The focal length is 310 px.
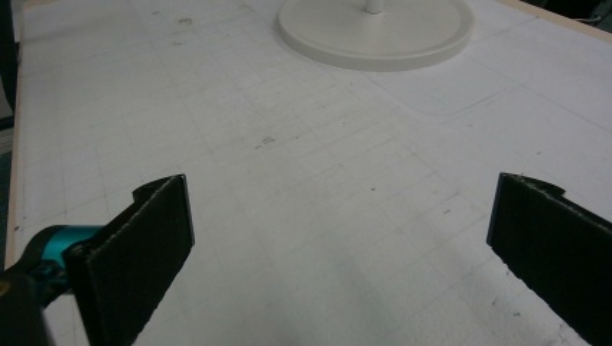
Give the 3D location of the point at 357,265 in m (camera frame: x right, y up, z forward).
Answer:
(0.027, -0.048, 0.162)

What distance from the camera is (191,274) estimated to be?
16.2cm

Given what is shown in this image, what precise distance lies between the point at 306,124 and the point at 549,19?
313 millimetres

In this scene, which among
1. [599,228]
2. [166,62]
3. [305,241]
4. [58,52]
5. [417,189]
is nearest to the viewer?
[599,228]

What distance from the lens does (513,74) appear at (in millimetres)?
274

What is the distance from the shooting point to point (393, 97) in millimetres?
257

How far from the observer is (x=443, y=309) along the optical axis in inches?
5.76

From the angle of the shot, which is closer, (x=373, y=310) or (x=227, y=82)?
(x=373, y=310)

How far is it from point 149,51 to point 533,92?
0.361 metres

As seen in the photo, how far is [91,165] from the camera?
0.713 ft

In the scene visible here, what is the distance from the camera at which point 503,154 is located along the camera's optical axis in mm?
210

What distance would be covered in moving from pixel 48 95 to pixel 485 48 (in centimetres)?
40.9

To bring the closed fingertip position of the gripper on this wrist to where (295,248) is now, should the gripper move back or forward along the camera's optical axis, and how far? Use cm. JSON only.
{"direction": "forward", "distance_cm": 5.8}

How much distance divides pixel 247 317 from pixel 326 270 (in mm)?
45

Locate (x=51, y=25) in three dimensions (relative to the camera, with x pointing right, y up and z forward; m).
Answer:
(-0.305, 0.177, 0.374)

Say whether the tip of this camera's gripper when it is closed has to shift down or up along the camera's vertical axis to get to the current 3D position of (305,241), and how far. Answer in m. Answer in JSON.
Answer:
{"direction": "down", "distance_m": 0.031}

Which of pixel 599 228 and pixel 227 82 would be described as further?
pixel 227 82

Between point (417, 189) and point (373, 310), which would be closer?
point (373, 310)

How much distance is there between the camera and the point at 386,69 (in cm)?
28.2

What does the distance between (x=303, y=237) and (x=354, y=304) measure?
44 mm

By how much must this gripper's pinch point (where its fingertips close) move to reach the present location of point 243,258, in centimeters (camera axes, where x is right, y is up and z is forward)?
(-4.2, -3.9, 5.5)

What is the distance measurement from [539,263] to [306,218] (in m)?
0.123

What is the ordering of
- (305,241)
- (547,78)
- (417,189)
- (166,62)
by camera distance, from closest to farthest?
(305,241) → (417,189) → (547,78) → (166,62)

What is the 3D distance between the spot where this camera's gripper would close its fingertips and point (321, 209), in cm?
7.6

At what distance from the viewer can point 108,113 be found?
0.256m

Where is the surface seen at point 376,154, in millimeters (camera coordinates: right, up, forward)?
(48, 12, 214)

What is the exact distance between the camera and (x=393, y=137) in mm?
225
